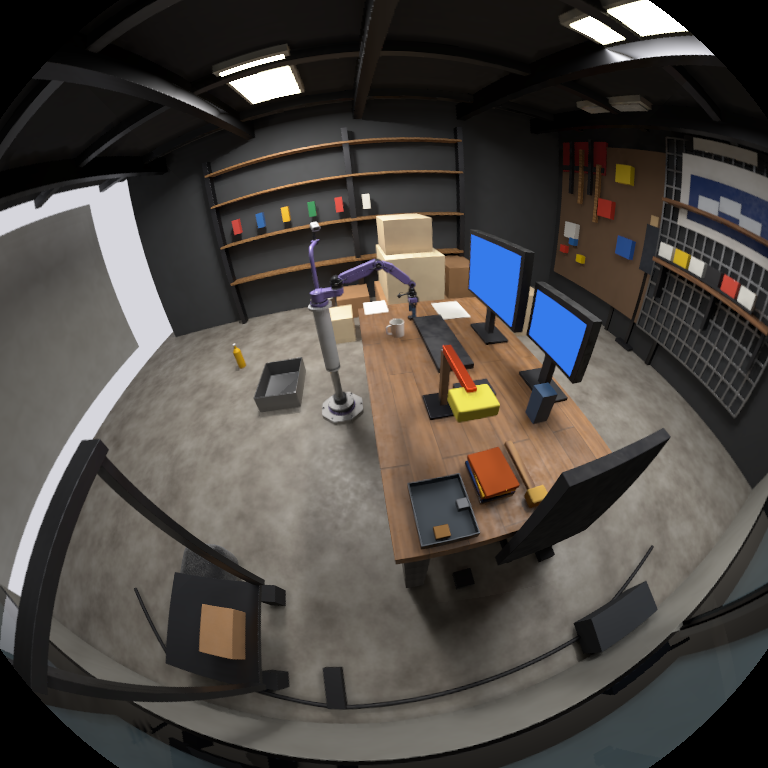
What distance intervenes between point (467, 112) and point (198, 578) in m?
5.27

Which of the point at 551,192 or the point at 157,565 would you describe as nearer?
the point at 157,565

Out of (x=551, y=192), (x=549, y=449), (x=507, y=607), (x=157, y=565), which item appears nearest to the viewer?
(x=549, y=449)

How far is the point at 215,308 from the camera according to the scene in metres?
4.07

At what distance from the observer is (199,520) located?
62.52 inches

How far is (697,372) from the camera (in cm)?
170.4

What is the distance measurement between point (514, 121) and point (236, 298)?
528.4cm

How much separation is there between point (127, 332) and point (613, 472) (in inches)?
263.71

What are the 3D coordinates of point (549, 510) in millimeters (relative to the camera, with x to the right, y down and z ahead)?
(394, 301, 543)

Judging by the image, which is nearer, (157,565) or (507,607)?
(507,607)

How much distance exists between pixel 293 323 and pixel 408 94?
11.658ft

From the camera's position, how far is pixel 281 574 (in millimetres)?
1333

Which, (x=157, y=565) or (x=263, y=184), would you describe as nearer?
(x=157, y=565)

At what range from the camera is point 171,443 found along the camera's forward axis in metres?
2.19

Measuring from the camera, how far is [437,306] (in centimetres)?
210.1

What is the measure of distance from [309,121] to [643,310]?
5079 mm

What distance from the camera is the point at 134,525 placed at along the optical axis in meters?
1.47

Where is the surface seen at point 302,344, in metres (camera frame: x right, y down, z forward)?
(-1.019, -0.494, 3.395)

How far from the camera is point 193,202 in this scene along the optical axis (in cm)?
291.7

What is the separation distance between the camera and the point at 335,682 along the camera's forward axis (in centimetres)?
79.2

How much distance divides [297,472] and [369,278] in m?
3.27

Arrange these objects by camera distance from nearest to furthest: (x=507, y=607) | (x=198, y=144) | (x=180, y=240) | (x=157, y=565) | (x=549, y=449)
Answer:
(x=549, y=449) → (x=507, y=607) → (x=157, y=565) → (x=198, y=144) → (x=180, y=240)

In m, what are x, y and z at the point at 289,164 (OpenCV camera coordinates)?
(-1.314, -3.052, 2.921)
